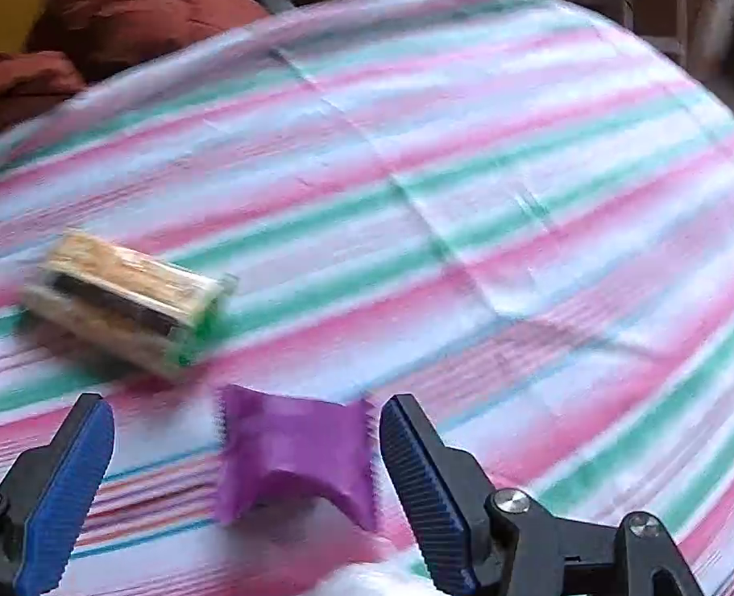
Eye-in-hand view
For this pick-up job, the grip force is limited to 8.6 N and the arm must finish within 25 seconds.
Query: I need to know: is the purple packet at (297,455) nearer the camera than the spot at (128,310) is?
Result: yes
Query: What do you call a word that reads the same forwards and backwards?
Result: A palindrome
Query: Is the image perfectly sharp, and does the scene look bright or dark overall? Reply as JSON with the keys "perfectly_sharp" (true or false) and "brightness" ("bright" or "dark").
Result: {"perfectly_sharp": false, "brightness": "bright"}
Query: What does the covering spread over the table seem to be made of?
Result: Fabric or cloth
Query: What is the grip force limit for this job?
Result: 8.6 N
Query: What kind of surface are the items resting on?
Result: A table with a striped covering
